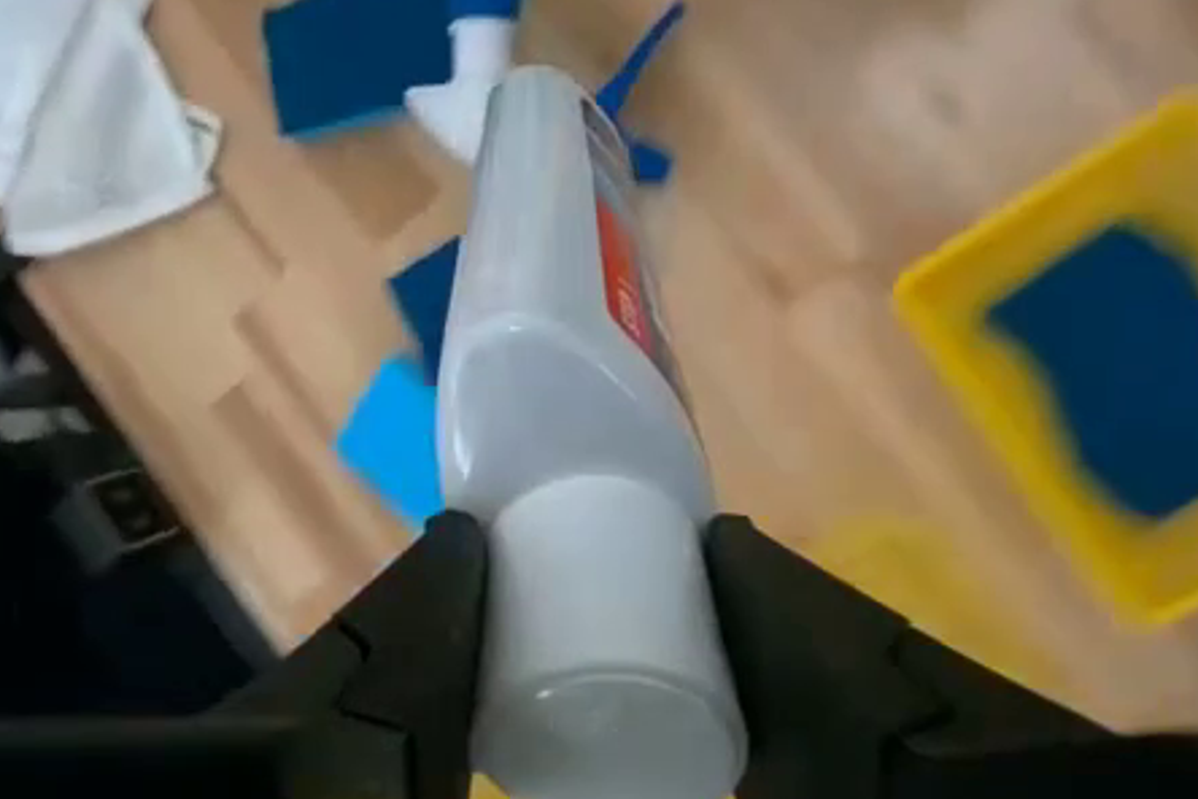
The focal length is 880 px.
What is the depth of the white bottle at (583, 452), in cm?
10.7
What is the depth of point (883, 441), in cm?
38.0
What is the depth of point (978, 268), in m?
0.327
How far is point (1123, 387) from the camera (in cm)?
33.5
